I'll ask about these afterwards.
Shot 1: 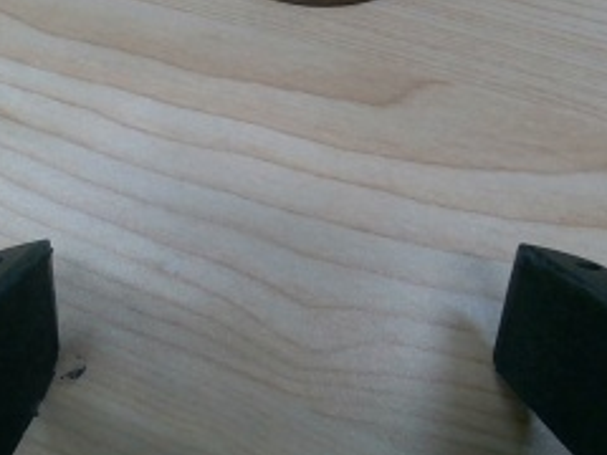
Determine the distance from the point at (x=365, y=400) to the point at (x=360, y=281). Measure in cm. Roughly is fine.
2 centimeters

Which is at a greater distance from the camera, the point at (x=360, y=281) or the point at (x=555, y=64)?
The point at (x=555, y=64)

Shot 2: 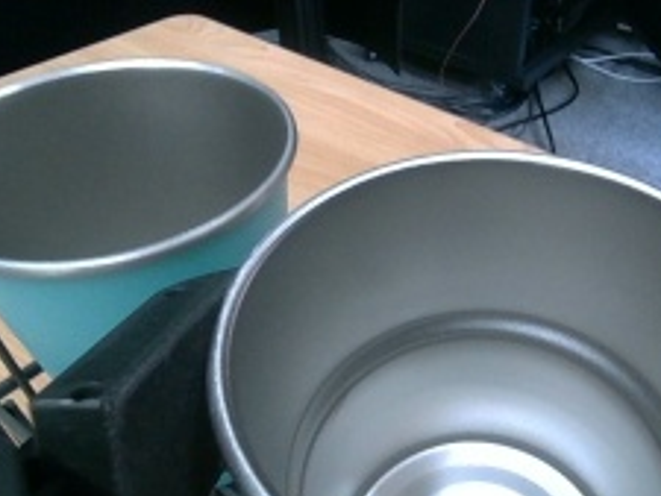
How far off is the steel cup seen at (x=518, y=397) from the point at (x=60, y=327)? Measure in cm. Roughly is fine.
10 centimeters

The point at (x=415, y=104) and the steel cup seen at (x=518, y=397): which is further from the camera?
The point at (x=415, y=104)

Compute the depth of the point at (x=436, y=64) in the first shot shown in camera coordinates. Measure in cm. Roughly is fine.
14 centimeters

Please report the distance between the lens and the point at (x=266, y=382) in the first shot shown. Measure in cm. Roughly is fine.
10 centimeters

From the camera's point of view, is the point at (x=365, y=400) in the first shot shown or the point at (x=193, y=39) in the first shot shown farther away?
The point at (x=193, y=39) in the first shot shown

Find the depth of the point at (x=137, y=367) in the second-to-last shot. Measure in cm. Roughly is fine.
10 centimeters

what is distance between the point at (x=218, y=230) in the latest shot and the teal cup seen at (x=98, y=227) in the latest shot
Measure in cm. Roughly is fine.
8 centimeters

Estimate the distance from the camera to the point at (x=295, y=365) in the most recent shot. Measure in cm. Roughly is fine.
10 centimeters

